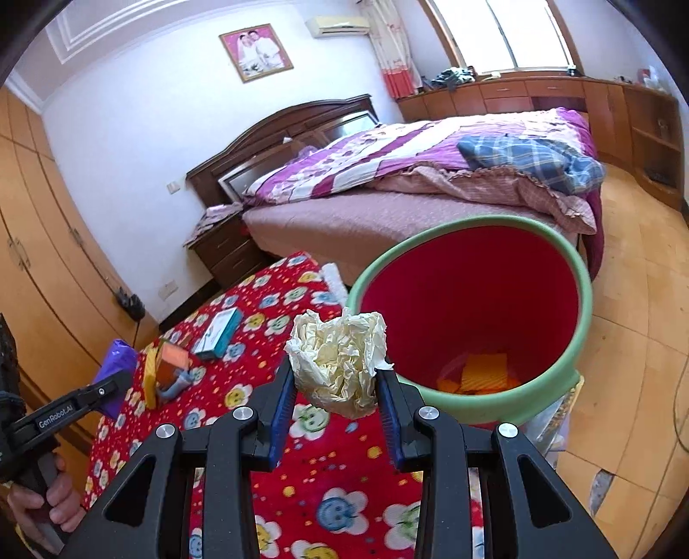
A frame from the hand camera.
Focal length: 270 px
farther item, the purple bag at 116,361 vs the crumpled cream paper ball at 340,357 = the purple bag
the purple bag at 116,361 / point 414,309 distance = 13.8 in
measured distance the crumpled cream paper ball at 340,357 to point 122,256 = 88.1 in
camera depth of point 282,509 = 5.8 in
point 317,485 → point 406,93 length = 139.8 in
